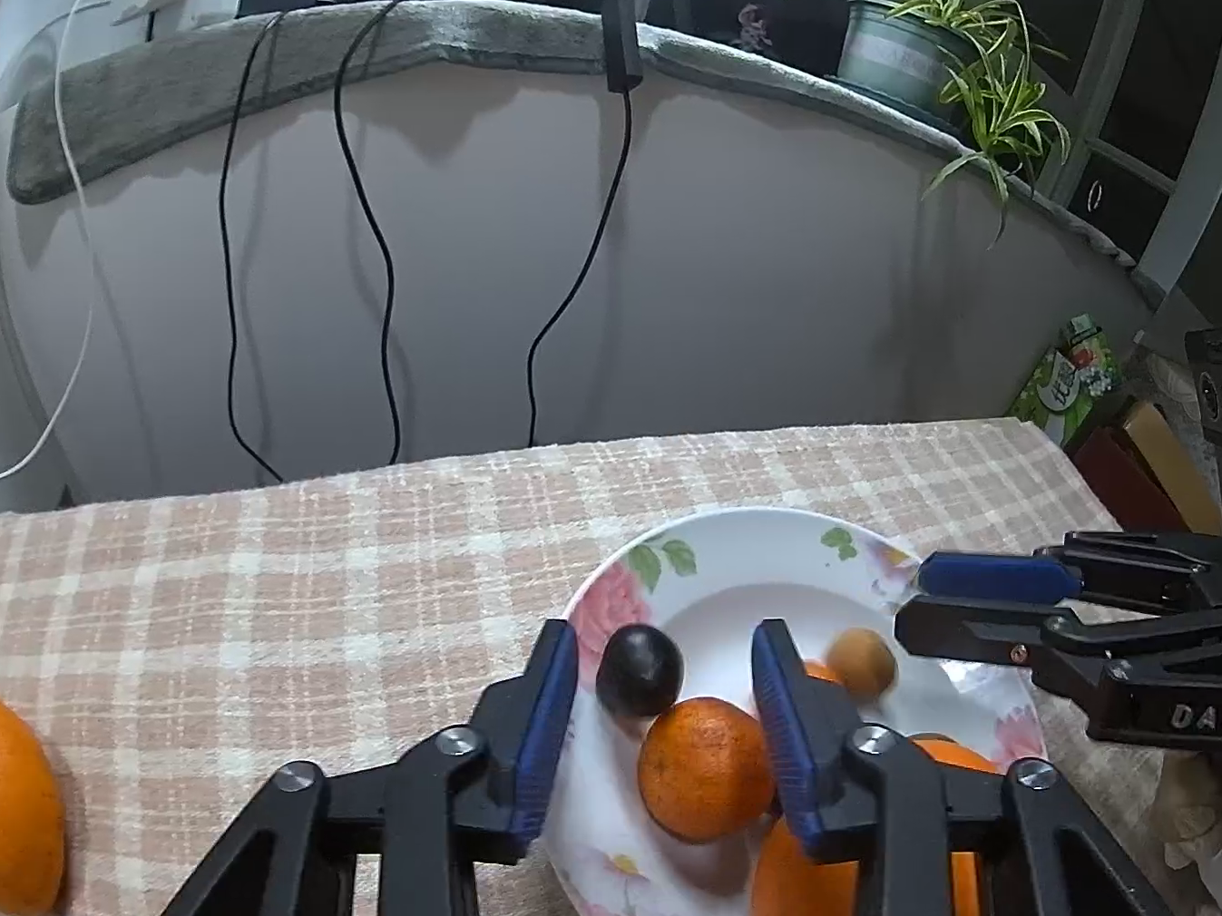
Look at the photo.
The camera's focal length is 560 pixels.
The dark fruit near (638,680) lies at roughly 0.13 m from the camera.
From the image, the width of the dark fruit near (638,680) is estimated at 0.02 m.
The estimated distance from the dark fruit near (638,680) to the floral plate near (663,901) is 0.06 m.
The floral plate is at a depth of 0.11 m.
